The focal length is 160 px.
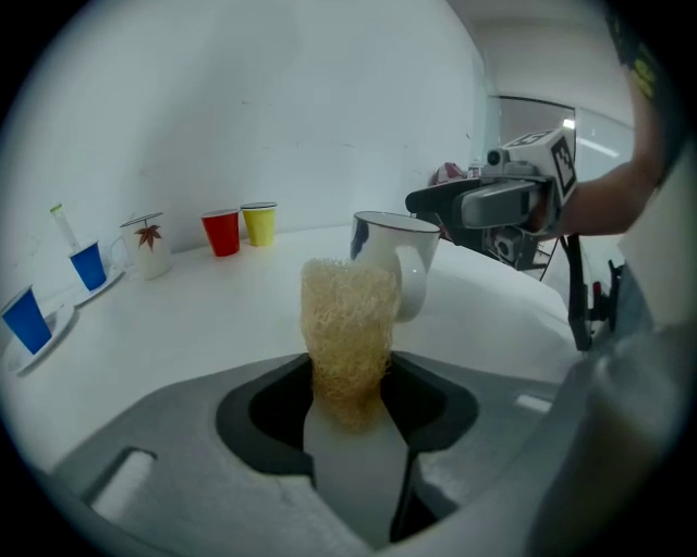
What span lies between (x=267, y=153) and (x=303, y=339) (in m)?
0.40

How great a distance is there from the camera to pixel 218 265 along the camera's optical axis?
23.5cm

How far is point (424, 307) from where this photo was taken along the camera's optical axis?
19.0 centimetres

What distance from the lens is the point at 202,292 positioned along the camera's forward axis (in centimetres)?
17.5

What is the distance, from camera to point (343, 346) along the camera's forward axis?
8.0 cm

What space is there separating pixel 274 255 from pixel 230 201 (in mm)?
183

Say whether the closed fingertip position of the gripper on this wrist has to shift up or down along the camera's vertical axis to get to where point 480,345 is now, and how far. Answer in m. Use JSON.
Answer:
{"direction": "down", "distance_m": 0.020}

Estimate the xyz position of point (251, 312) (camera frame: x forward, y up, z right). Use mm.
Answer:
(159, -40, -103)

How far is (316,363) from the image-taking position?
84mm

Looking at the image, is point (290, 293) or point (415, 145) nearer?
point (290, 293)

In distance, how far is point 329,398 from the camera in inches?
3.25

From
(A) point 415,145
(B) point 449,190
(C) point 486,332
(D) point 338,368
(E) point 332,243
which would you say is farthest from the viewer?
(A) point 415,145

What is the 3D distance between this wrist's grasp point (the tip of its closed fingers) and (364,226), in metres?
0.09

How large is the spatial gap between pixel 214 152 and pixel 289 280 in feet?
1.07

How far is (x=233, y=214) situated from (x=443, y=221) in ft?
1.09

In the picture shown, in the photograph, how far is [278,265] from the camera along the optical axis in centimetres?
25.3

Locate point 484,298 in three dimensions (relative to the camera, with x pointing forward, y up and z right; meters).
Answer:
(0.213, -0.036, 0.213)

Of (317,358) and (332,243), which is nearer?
(317,358)

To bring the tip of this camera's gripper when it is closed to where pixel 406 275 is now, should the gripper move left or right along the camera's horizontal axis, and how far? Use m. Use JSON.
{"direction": "right", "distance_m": 0.031}

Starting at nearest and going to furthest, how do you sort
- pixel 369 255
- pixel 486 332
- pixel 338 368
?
pixel 338 368 → pixel 369 255 → pixel 486 332

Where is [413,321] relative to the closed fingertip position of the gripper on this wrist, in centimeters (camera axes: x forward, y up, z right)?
(5.7, 0.3, 6.3)

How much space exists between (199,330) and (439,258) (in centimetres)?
42.5

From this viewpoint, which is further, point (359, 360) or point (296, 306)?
point (296, 306)

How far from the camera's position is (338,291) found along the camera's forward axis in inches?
3.38

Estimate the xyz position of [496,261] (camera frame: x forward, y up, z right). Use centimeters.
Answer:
(37.2, 3.9, 42.1)

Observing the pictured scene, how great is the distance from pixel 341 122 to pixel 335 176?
15.9 centimetres

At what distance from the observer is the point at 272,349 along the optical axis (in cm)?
12.5
